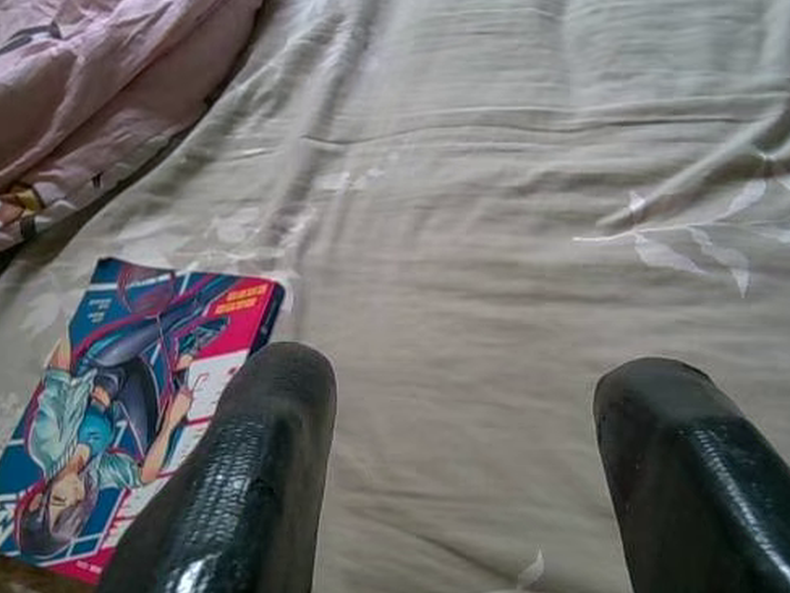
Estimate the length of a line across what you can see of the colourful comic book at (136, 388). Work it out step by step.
True size ≈ 20.8 cm
Endpoints: (42, 568), (197, 273)
Apparent size = sqrt((197 - 42)^2 + (568 - 273)^2) = 333 px
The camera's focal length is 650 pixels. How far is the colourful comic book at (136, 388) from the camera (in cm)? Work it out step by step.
Depth = focal length * true size / apparent size = 650 * 20.8 / 333 = 40.6 cm
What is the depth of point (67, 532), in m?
0.39
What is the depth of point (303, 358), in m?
0.10
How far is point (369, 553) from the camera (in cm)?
34.8
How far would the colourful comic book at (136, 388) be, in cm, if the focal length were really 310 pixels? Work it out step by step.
Depth = focal length * true size / apparent size = 310 * 20.8 / 333 = 19.4 cm
